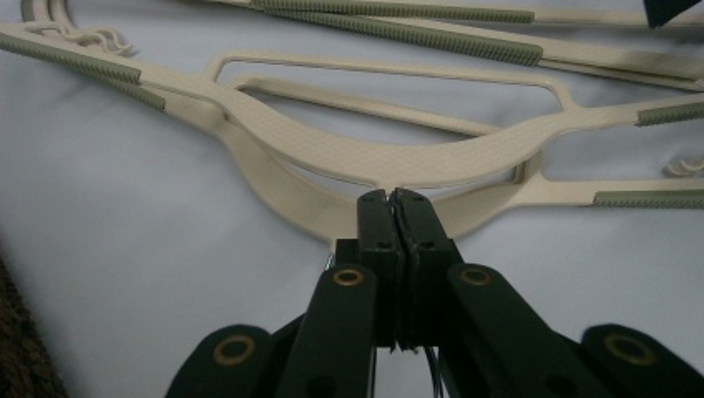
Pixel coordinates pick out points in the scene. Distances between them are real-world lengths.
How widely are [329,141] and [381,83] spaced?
0.311 feet

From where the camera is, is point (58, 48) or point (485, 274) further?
point (58, 48)

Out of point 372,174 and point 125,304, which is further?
point 125,304

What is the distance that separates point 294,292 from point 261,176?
2.09 inches

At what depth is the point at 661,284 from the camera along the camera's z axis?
0.493 ft

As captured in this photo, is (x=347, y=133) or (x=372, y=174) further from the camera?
(x=347, y=133)

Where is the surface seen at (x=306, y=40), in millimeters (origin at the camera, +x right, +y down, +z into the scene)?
(-24, -87, 197)

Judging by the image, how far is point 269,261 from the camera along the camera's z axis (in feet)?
0.51

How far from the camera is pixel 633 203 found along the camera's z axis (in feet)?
0.50

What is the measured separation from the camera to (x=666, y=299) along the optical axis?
14.8 cm

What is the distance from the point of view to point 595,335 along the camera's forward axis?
0.187 ft

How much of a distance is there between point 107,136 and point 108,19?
0.08m

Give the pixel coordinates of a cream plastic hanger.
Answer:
(366, 158)

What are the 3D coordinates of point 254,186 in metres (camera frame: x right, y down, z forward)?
(-0.042, -0.005, 0.159)

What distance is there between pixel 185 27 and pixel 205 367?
0.676 feet

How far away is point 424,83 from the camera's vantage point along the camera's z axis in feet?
0.61

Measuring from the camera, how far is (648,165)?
0.554ft

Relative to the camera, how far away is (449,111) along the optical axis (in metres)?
0.18
